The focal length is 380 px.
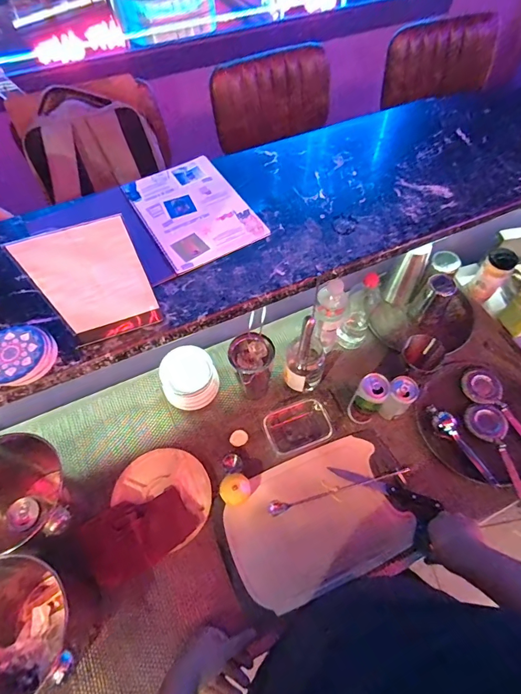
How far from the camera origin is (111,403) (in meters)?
0.90

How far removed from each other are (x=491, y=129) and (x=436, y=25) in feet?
2.00

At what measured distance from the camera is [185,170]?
0.90 meters

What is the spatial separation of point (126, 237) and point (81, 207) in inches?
15.82

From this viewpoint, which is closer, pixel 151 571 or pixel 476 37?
pixel 151 571

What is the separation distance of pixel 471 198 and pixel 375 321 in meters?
0.35

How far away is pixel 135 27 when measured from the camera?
6.201ft

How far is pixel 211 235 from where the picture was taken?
0.78 metres

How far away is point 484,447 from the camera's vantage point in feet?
2.69

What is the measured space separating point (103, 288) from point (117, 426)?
41.1 cm

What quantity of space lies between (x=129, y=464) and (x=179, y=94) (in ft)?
5.65

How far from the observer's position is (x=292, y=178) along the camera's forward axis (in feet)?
2.86

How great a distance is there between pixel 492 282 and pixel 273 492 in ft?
2.48

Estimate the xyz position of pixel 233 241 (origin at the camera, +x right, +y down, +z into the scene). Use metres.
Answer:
(-0.053, -0.211, 0.769)

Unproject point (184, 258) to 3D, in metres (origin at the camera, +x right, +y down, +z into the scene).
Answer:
(-0.147, -0.171, 0.745)

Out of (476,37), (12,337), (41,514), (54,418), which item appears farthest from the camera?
(476,37)

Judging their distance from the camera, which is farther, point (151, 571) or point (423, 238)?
point (423, 238)

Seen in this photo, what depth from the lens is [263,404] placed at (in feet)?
2.90

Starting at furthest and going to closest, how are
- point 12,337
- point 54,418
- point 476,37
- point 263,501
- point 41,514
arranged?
point 476,37 → point 54,418 → point 263,501 → point 41,514 → point 12,337

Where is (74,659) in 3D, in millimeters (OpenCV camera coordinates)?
(-263, 441, 543)

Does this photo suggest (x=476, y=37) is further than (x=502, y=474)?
Yes

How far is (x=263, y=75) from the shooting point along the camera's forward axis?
1.16 m

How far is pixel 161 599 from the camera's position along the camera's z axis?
0.70 meters
